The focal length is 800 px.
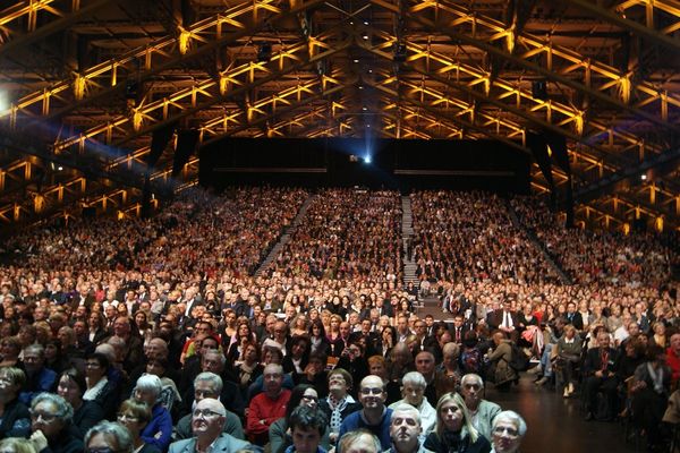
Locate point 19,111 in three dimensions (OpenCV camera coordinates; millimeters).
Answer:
(-10828, -3891, 27141)

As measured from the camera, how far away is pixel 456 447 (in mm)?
4629

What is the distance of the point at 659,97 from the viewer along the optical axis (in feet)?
78.8

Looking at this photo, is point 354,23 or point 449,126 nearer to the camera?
point 354,23

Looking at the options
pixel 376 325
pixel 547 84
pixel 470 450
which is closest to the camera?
pixel 470 450

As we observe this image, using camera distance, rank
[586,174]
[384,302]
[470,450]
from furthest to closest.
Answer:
1. [586,174]
2. [384,302]
3. [470,450]

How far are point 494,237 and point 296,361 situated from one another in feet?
72.9

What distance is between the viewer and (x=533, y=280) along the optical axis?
2438 cm

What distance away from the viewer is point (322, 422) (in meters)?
4.15

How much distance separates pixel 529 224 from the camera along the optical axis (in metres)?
32.7

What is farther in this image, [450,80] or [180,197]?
[180,197]

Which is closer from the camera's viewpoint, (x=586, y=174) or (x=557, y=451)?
(x=557, y=451)

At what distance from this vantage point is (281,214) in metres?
33.2

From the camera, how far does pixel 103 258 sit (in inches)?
1072

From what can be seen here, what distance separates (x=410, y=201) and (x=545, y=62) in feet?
36.1

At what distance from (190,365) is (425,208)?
27137 mm

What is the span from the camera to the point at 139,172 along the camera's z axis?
123 ft

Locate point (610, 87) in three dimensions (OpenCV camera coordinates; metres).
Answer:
(8.98, -4.61, 26.67)

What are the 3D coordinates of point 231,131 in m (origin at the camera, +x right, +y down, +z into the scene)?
(-4.93, -4.31, 36.56)

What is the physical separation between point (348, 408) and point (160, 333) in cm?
350

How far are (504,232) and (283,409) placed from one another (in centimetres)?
2515

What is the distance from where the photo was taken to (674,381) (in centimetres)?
849

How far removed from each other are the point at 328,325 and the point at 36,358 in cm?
534
